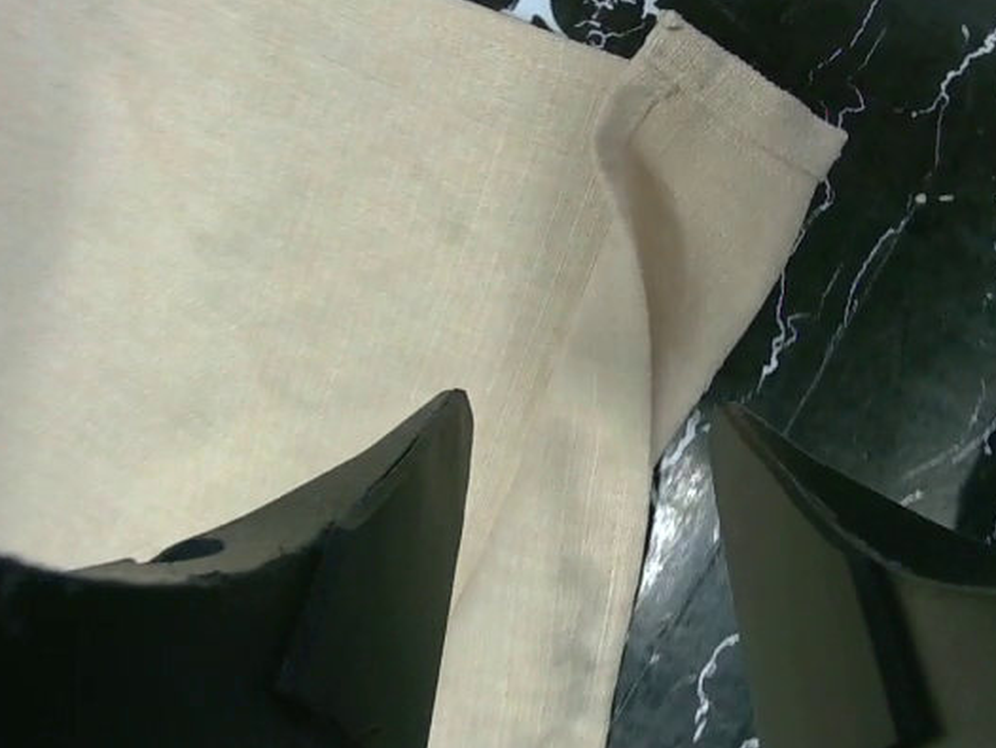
Q1. What's the horizontal offset of the large plain beige woven napkin at (300, 194) from the tool tip in this view (cm)?
A1. 7.8cm left

Q2. Distance the end effector must still advance to draw level with the large plain beige woven napkin at (300, 194) (cm)?
A2. Around 7.8cm

